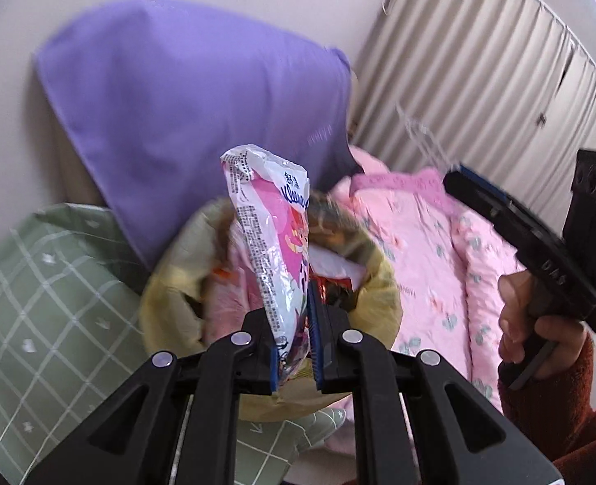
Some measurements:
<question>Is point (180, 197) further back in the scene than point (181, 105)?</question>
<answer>Yep.</answer>
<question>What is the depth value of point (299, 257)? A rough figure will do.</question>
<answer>Roughly 0.10 m.</answer>
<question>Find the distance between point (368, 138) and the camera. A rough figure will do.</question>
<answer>Roughly 1.74 m.</answer>
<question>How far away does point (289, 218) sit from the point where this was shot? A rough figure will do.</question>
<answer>Roughly 0.10 m.</answer>
